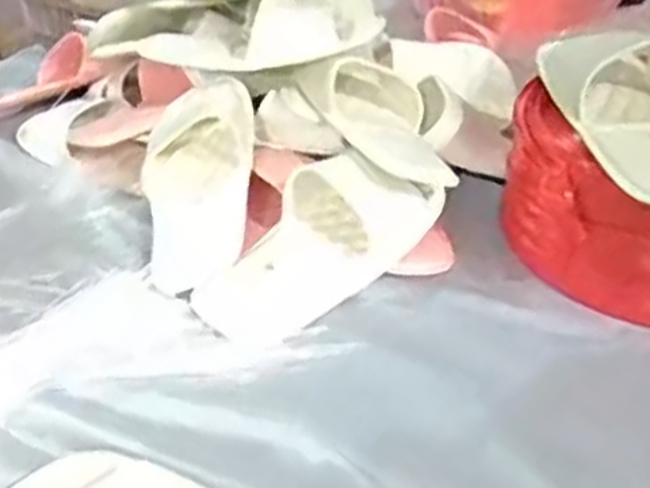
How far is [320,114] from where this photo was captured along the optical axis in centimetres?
78.0

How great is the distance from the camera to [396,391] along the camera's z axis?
1.895 feet

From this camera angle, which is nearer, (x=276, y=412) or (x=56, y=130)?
(x=276, y=412)

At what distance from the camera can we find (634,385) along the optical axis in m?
0.597

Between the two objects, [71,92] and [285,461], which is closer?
[285,461]

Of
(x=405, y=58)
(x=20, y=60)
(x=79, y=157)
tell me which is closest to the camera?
(x=79, y=157)

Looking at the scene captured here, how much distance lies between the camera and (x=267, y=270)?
26.24 inches

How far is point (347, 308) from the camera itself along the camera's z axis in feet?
2.179

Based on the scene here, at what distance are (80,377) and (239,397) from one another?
4.38 inches

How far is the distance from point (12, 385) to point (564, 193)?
16.96 inches

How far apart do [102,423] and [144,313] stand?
4.41 inches

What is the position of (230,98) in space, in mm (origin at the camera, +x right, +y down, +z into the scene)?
(-83, -129, 743)

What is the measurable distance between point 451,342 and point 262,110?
0.323 meters

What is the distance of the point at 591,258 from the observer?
0.672 metres

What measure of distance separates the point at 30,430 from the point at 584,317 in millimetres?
409

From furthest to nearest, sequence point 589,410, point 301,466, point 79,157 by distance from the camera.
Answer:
point 79,157
point 589,410
point 301,466

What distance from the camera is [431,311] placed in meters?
0.663

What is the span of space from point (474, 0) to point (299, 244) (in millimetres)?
692

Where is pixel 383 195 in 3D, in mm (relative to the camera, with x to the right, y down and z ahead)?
(50, -41, 710)

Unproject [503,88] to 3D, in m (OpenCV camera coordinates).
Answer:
(0.205, -0.178, 0.970)

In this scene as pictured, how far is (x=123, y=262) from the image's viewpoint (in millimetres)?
703

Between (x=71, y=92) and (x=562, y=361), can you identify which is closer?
(x=562, y=361)

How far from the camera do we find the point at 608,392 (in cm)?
59.2
